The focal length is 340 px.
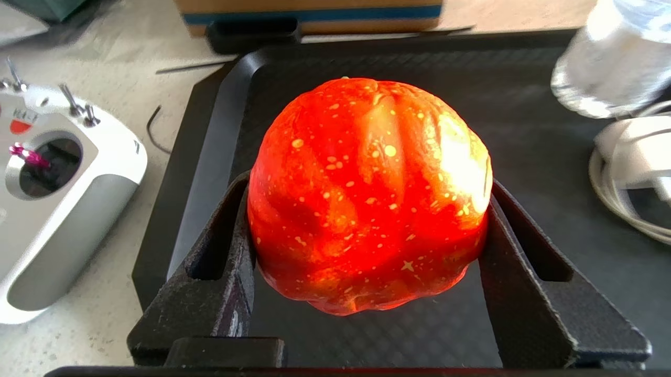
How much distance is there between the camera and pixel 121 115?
13.73 inches

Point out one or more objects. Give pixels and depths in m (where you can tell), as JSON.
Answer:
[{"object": "remote controller", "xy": [58, 173], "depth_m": 0.254}, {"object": "bottle", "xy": [613, 63]}, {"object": "black tray", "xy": [209, 131]}, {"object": "cable", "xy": [629, 173]}, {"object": "orange-red ribbed fruit", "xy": [367, 199]}]

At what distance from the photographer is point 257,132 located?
0.988ft

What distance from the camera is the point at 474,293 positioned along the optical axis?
217 millimetres

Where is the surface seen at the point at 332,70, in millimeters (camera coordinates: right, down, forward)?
(-4, -115, 326)

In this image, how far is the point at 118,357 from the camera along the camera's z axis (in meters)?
0.222

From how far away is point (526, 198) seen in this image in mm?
239

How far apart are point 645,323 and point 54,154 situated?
0.419 metres

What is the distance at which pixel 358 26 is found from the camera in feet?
1.182

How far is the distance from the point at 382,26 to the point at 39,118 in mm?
319

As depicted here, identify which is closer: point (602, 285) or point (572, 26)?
point (602, 285)

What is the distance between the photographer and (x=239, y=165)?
11.31 inches

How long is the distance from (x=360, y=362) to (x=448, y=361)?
0.175ft

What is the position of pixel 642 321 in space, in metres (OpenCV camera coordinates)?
(0.181, 0.078, 0.197)

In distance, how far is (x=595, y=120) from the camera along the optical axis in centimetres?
26.4
